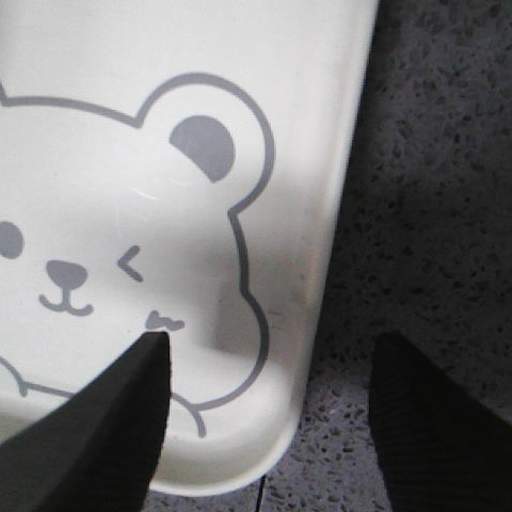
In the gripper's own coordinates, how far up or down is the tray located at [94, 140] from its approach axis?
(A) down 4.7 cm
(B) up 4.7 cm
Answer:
B
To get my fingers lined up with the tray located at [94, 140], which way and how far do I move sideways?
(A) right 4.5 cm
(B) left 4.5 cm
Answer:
B
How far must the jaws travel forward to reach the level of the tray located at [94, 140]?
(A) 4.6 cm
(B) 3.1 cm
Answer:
B
